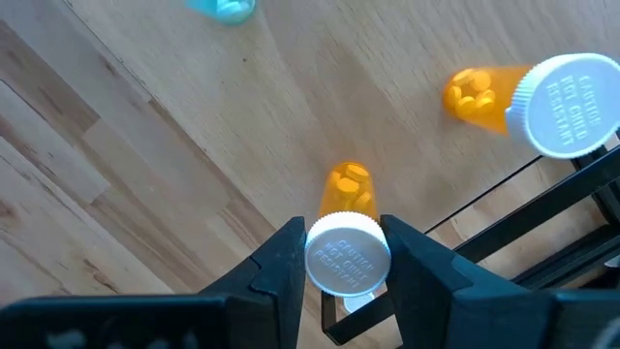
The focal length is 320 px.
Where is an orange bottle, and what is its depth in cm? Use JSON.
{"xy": [346, 192], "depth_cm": 12.9}
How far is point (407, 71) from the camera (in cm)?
13.6
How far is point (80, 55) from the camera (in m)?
0.27
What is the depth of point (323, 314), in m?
0.15
